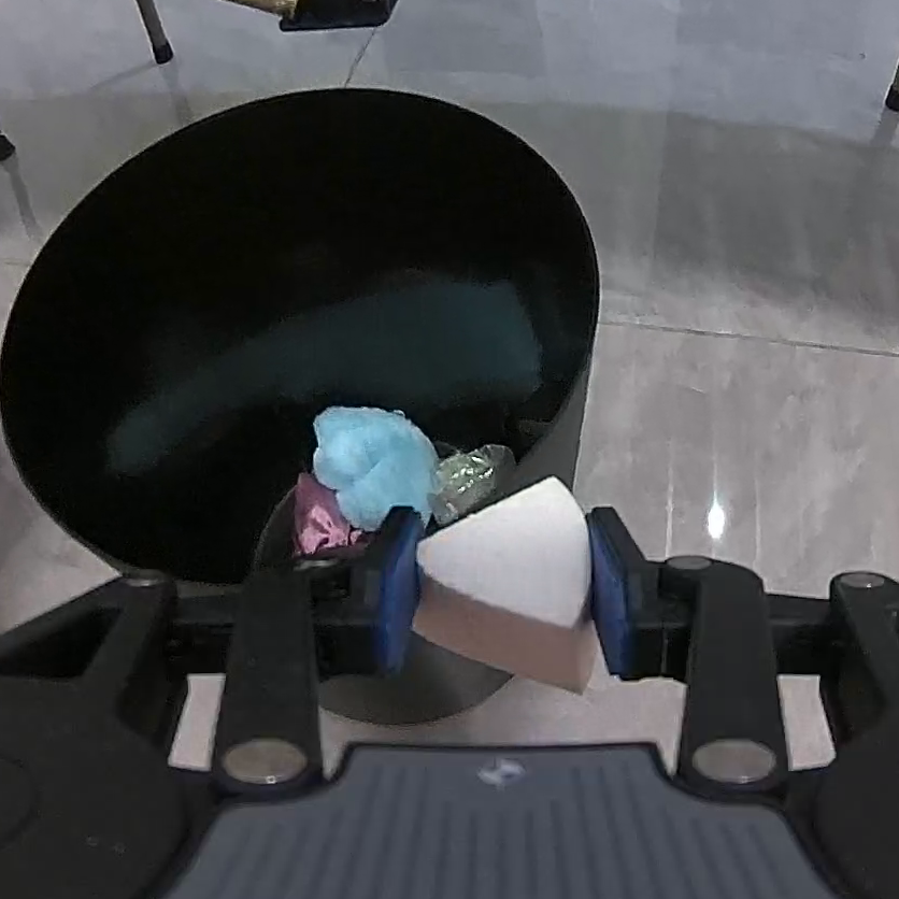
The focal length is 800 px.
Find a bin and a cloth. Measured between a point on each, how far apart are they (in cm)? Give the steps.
Bin: at (300, 254), depth ~ 37.7 cm
Cloth: at (372, 457), depth ~ 45.9 cm
Gap in the image plane ~ 11.2 cm
Depth gap = 45.9 - 37.7 = 8.2 cm
Distance = sqrt(gap in the image plane**2 + depth gap**2) = sqrt(11.2**2 + 8.2**2) = 13.9 cm
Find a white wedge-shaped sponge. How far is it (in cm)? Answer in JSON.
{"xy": [503, 594], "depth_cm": 12.3}
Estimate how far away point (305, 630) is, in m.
0.079
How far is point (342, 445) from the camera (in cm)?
45.5
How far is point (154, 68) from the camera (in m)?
0.822
